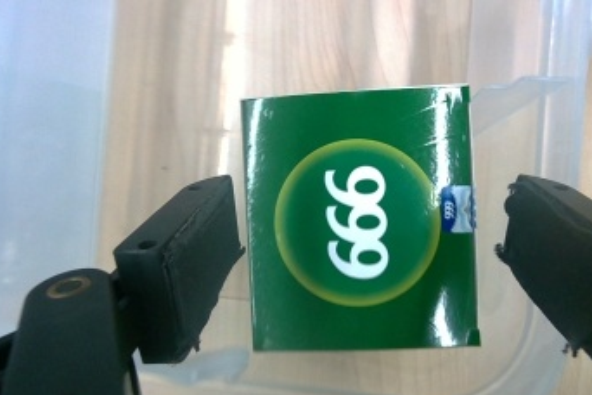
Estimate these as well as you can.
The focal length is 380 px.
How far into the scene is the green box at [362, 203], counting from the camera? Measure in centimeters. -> 12.9 cm
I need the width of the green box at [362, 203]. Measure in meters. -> 0.078 m
